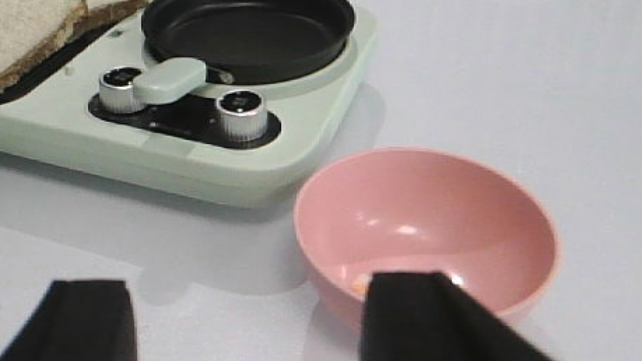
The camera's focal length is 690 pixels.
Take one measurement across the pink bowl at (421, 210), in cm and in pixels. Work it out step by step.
True size ≈ 13.0 cm
Edge pixels: (297, 241), (553, 231)
Apparent size = √((553 − 297)² + (241 − 231)²) = 256 px
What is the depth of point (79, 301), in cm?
9.9
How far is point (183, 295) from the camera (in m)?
0.40
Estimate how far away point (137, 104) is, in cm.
44.8
